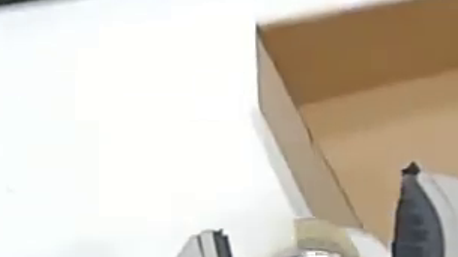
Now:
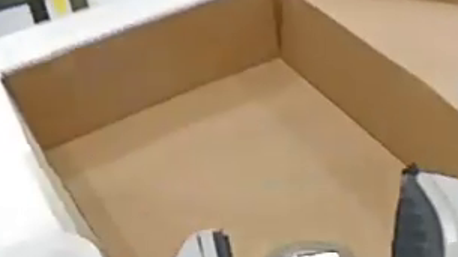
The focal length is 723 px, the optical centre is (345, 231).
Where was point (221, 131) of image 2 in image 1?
[457, 127]
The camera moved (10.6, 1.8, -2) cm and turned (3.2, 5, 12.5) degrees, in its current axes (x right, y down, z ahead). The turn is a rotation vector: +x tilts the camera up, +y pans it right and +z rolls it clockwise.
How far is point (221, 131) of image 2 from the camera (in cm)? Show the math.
In image 1: (457, 127)
Lens distortion: small
Corrected for the turn = (457, 127) rotated by (-3.2, -5, -12.5) degrees = (373, 154)
Shift in x = 373 - 221 = 152 px
Pixels from centre = 373 - 345 = 28 px
Depth = (focal length * move right - pixels from centre * move ahead) / shift = (723 * 10.6 - 28 * (-2)) / 152 = (7663.8 - (-56)) / 152 = 7719.8 / 152 = 50.8 cm
